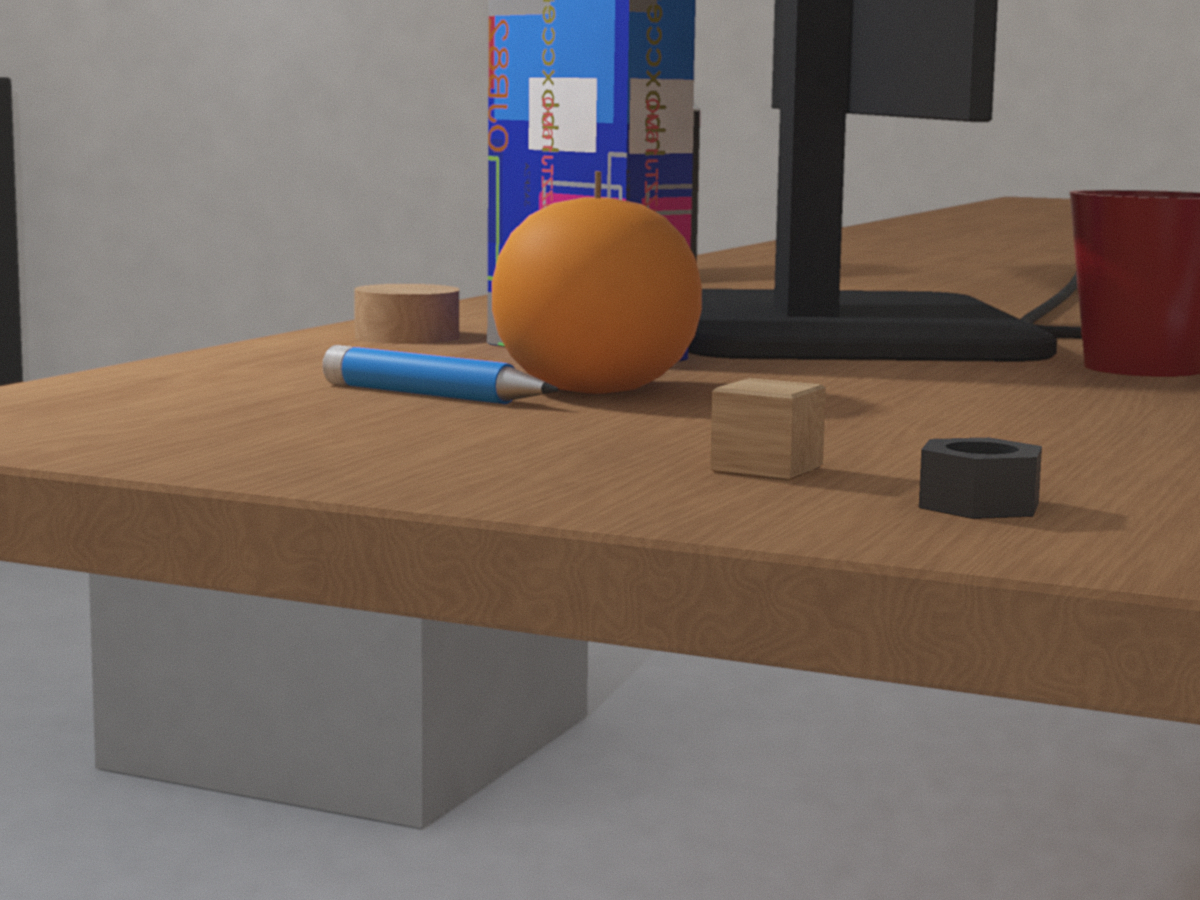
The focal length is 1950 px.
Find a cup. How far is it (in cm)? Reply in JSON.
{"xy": [1138, 280], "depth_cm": 81.4}
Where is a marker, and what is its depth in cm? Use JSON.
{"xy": [430, 375], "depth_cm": 73.5}
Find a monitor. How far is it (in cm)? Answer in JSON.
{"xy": [817, 94], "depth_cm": 92.1}
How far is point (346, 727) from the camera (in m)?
2.014
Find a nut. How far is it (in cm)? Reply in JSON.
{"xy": [980, 477], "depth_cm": 53.8}
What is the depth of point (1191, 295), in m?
0.816
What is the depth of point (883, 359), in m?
0.863
